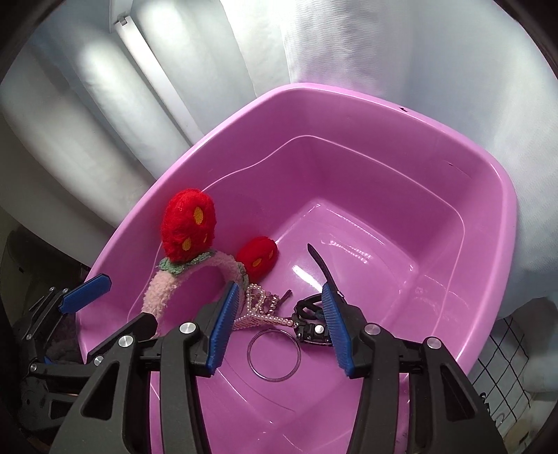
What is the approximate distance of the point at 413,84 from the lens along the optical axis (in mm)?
141

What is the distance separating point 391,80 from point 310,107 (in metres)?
0.092

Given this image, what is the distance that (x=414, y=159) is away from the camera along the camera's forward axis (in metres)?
0.155

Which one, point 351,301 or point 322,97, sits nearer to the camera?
point 322,97

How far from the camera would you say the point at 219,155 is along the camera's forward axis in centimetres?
19.1

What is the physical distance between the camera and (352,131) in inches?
7.36

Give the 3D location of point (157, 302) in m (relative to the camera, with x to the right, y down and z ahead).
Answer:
(-0.114, 0.057, 0.169)

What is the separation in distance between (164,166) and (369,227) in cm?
37.6

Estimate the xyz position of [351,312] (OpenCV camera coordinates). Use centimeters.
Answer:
(3.3, 3.3, 9.0)

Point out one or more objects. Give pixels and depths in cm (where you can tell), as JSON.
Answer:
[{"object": "pink plastic basin", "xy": [382, 105], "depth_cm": 14.0}, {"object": "wire grid", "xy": [503, 363]}, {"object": "black watch", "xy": [314, 321], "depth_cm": 21.5}, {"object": "pearl necklace", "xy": [262, 307]}, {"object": "metal bangle", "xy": [274, 355]}]

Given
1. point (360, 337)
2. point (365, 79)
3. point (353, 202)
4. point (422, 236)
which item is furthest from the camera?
point (353, 202)

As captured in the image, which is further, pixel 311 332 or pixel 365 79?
pixel 311 332

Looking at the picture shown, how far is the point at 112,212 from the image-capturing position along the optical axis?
340mm

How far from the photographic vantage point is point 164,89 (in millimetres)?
260

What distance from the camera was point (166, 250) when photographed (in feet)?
0.554

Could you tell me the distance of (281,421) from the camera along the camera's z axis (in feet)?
0.671

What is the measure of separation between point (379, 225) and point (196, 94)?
377 mm

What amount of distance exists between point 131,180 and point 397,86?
50.7 cm
